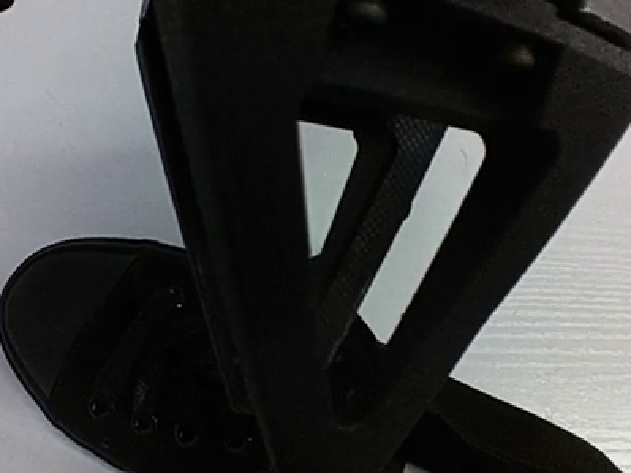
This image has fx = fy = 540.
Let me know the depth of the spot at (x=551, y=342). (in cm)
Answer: 20.7
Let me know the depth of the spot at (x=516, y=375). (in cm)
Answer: 20.2
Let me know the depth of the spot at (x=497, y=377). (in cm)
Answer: 20.2
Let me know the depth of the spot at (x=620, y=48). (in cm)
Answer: 6.0
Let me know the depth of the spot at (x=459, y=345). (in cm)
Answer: 7.7
